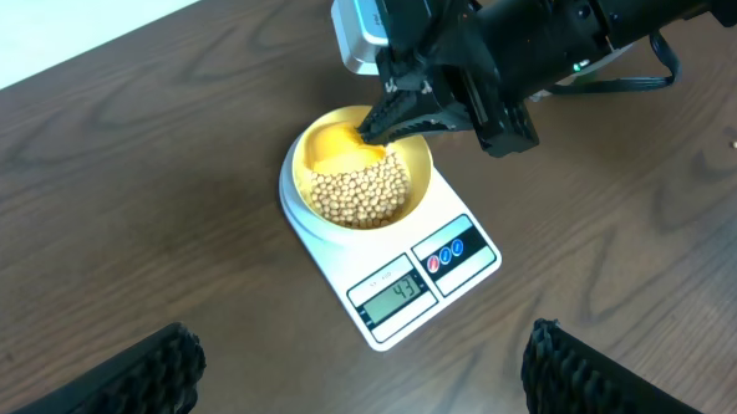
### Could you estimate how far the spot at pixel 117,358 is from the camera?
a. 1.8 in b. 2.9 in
b

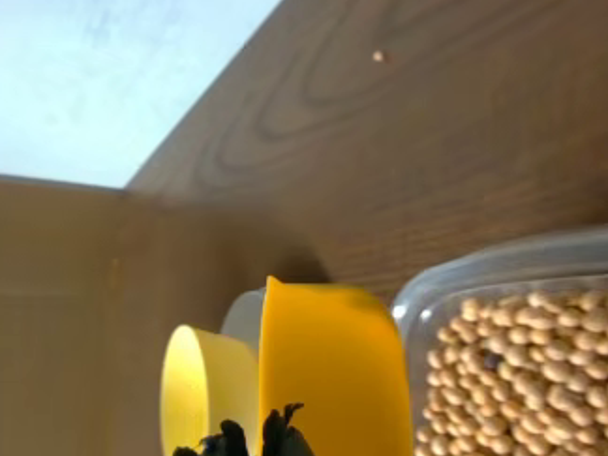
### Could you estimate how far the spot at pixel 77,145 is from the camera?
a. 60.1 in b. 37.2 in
b

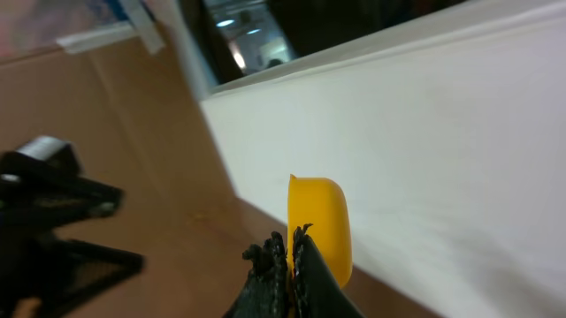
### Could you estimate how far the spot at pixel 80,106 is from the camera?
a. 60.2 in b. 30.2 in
b

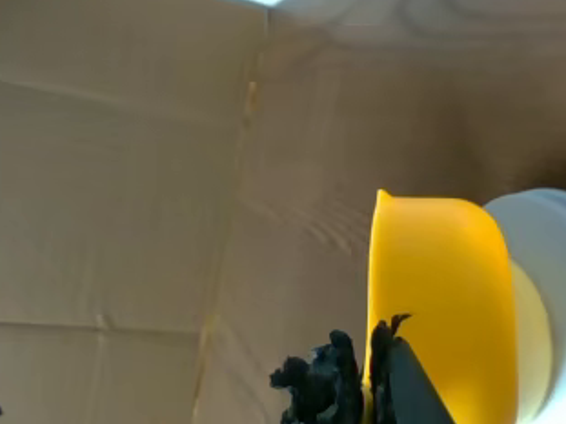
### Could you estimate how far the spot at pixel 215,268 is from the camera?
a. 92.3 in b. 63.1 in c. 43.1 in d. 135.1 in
c

